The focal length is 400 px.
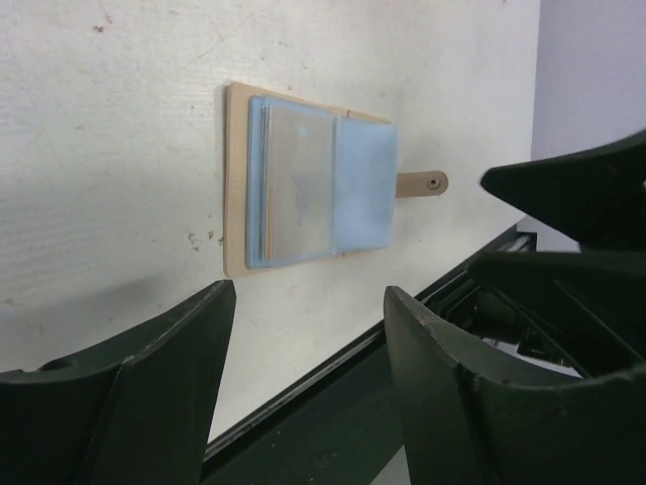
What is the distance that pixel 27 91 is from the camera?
0.143 meters

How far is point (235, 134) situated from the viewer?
0.693 ft

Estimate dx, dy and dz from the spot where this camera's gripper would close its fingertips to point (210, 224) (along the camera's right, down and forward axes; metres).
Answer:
(-0.053, -0.029, 0.060)

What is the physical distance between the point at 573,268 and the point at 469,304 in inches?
13.87

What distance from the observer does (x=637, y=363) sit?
0.164m

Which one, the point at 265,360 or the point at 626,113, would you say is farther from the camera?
the point at 626,113

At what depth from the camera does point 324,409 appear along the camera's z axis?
310mm

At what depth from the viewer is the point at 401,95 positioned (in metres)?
0.338

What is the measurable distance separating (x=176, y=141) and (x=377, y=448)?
1.097 feet

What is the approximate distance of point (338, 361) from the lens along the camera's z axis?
319 millimetres

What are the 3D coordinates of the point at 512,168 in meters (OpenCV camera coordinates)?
(0.119, -0.049, 0.245)

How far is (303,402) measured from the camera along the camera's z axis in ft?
0.950

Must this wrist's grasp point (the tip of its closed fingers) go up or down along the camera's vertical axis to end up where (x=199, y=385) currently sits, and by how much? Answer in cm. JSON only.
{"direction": "down", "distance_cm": 2.1}

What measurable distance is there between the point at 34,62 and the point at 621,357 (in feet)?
0.871

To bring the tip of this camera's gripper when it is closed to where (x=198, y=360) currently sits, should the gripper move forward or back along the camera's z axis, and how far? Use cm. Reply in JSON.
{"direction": "back", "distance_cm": 4.1}

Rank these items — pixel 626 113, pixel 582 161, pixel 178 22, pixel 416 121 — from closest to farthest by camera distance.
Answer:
pixel 178 22, pixel 582 161, pixel 416 121, pixel 626 113

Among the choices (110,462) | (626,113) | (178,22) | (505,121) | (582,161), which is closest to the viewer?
(110,462)

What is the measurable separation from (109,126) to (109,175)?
0.79 inches

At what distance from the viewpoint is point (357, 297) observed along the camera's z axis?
1.069ft

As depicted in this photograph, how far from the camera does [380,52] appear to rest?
0.307 metres

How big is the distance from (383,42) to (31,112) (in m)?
0.252

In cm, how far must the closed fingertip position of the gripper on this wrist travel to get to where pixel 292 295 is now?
11.7

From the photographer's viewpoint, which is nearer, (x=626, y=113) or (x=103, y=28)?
(x=103, y=28)

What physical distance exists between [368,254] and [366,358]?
9.6 centimetres

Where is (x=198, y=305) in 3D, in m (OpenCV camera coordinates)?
(-0.036, 0.017, 0.116)

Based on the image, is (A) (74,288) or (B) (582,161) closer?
(A) (74,288)

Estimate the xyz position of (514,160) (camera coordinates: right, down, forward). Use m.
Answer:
(0.301, -0.135, 0.613)
